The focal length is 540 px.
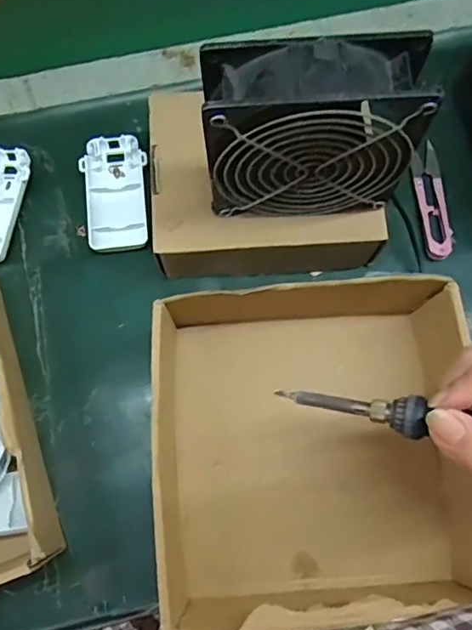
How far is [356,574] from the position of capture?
0.366 meters

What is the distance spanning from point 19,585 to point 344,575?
22.0cm

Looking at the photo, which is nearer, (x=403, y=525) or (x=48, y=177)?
(x=403, y=525)

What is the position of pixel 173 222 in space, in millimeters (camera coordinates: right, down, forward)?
(-44, -65, 379)

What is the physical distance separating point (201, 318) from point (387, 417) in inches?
6.04

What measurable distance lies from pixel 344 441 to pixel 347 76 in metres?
0.233

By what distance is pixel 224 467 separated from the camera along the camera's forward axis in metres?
0.378

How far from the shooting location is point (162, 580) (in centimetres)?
29.6

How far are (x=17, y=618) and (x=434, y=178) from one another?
0.452 meters

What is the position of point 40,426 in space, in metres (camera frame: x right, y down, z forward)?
(-0.142, 0.081, 0.388)

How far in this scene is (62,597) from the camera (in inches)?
14.20

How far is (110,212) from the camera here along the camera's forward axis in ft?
1.390

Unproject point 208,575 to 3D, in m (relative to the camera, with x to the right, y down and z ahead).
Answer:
(-0.018, 0.176, 0.361)

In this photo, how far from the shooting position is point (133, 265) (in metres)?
0.419

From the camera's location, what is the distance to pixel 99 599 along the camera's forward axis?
0.360 metres

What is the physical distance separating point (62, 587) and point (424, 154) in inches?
16.93

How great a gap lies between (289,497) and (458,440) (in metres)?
0.145

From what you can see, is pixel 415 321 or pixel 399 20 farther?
pixel 399 20

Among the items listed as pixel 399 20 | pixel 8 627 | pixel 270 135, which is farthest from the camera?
pixel 399 20

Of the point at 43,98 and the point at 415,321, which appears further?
the point at 43,98

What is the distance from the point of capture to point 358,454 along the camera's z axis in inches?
14.89

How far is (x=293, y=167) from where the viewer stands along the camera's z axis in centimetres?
31.8

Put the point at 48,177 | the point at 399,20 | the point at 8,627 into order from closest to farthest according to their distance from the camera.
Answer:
the point at 8,627
the point at 48,177
the point at 399,20
